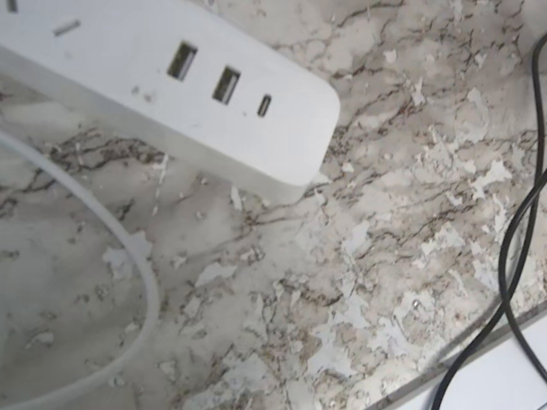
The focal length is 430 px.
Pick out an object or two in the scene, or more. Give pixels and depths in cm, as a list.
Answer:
- power strip [75,33]: 15.7 cm

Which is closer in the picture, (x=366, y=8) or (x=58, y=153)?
(x=58, y=153)

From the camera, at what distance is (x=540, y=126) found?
0.671 ft

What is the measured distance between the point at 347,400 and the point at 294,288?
0.05 m

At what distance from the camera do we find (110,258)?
0.553 feet

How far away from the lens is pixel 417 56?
0.20 metres

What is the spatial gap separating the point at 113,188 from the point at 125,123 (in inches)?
0.85

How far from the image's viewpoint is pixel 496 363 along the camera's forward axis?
17.5 cm

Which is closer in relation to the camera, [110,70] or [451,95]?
[110,70]

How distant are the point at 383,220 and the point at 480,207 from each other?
0.05 m

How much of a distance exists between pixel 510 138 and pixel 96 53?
0.18 meters

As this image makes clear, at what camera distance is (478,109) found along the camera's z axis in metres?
0.20

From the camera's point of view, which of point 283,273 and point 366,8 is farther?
point 366,8

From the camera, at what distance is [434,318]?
7.09 inches

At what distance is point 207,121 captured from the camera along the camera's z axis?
157 mm

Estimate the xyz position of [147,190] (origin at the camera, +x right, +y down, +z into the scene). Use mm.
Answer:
(-42, -3, 175)

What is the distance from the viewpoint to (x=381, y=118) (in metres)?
0.20

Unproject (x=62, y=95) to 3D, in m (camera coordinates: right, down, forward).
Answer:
(-0.063, -0.031, 0.168)
